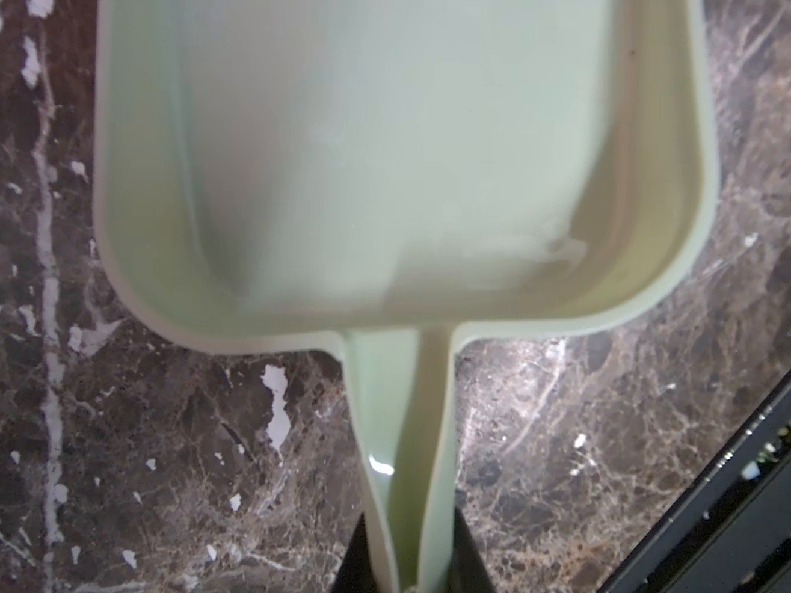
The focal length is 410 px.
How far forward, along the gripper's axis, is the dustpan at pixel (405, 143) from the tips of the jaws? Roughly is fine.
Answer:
0.05m
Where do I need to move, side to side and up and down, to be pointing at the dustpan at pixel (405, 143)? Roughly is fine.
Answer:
Left by 0.00m, then up by 0.07m
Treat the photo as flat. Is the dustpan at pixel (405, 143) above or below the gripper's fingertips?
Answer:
Above
